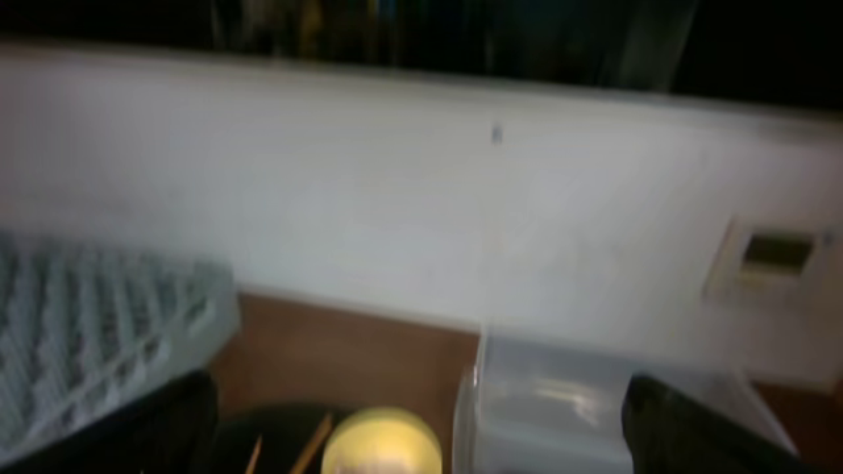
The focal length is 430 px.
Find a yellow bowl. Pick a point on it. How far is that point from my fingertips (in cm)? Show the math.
Where the fingertips would meet: pixel (416, 392), depth ≈ 9.5 cm
Yellow bowl: pixel (382, 441), depth ≈ 47.2 cm
Ahead = object depth - fingertip depth = 47.2 - 9.5 = 37.7 cm
Right of the fingertips ≈ -3.9 cm
Down from the fingertips ≈ 19.4 cm
Total distance = sqrt(ahead^2 + right^2 + down^2) = sqrt(37.7^2 + (-3.9)^2 + 19.4^2) = 42.6 cm
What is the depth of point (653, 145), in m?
0.575
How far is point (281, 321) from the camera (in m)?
0.713
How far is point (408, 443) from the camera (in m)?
0.465
